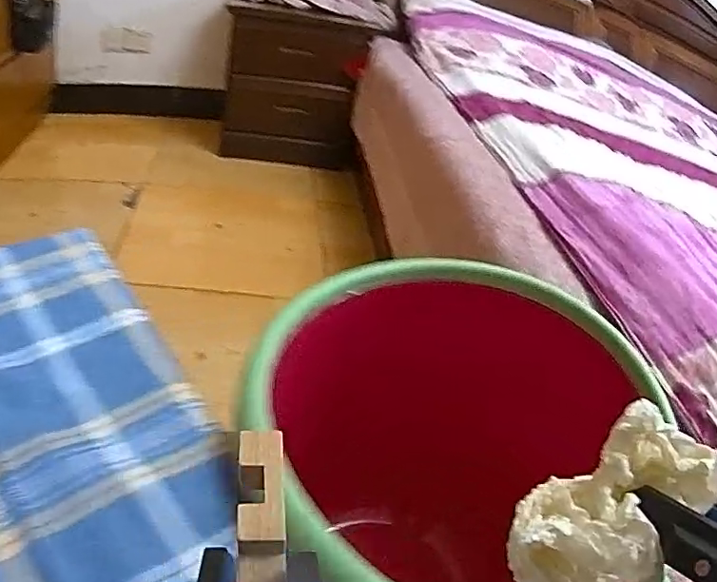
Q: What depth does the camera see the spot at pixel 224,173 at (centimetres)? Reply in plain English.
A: Seen from the camera, the spot at pixel 224,173 lies at a depth of 174.4 cm.
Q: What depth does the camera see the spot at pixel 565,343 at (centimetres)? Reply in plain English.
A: Seen from the camera, the spot at pixel 565,343 lies at a depth of 36.1 cm.
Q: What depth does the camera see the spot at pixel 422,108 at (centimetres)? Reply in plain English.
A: Seen from the camera, the spot at pixel 422,108 lies at a depth of 123.7 cm.
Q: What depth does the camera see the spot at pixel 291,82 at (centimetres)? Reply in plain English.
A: Seen from the camera, the spot at pixel 291,82 lies at a depth of 171.0 cm.
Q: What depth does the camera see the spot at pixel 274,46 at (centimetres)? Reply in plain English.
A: Seen from the camera, the spot at pixel 274,46 lies at a depth of 163.5 cm.
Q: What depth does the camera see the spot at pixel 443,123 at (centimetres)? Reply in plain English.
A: Seen from the camera, the spot at pixel 443,123 lies at a depth of 114.7 cm.
